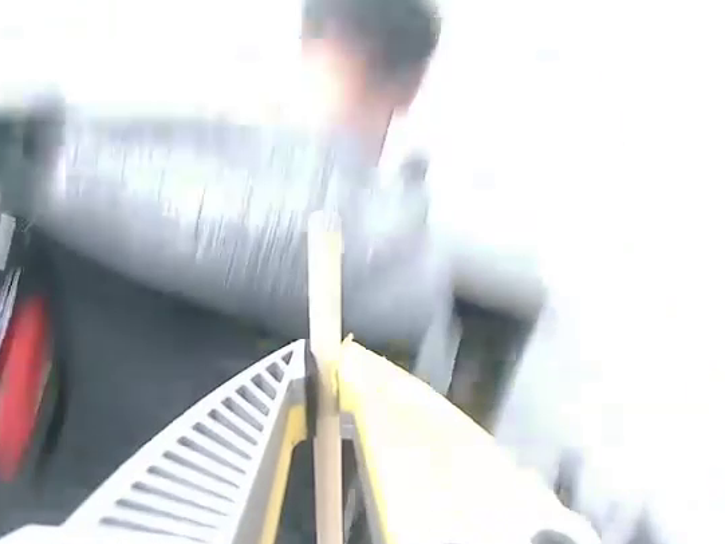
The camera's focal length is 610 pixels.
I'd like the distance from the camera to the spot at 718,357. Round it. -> 4 ft
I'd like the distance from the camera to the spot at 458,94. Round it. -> 5 ft
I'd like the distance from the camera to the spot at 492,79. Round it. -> 5 ft
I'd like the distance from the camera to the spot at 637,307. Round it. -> 5 ft
